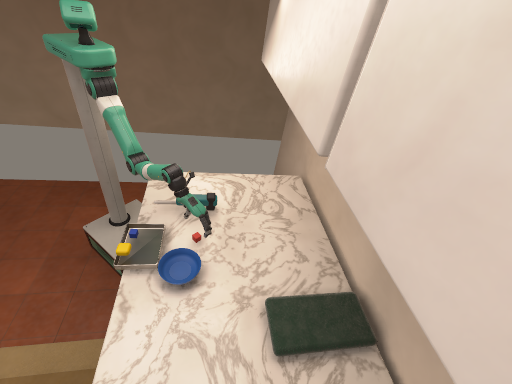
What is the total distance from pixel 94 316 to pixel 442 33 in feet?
7.396

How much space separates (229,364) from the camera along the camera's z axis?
0.897m

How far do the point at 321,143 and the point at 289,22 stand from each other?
639 millimetres

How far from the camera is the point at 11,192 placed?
8.243ft

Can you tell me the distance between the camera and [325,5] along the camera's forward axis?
2.443ft

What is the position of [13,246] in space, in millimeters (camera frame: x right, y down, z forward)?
(-1968, 442, 2084)

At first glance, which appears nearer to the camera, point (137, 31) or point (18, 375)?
point (18, 375)

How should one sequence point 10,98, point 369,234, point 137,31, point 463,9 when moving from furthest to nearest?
point 10,98
point 137,31
point 369,234
point 463,9

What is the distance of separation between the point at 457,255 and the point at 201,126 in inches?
148.28

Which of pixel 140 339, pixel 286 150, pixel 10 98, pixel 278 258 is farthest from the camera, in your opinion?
pixel 10 98

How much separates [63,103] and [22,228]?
6.194 feet

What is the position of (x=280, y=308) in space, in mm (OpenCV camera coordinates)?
(98, 468, 1031)

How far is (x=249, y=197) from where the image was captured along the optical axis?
1.591 metres

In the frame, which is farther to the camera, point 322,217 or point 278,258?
point 322,217

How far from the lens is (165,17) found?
289.2 cm

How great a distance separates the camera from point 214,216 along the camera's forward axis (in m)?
1.426

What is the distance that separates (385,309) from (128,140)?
4.525 ft

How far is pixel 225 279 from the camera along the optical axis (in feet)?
3.750

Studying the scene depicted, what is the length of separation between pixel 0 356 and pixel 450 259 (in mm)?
2304

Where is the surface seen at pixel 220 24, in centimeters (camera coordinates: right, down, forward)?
(-41.6, -196.3, 300.9)

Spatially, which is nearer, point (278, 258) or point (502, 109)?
point (502, 109)

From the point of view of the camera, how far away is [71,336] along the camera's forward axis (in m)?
1.665

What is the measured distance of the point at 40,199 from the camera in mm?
2498
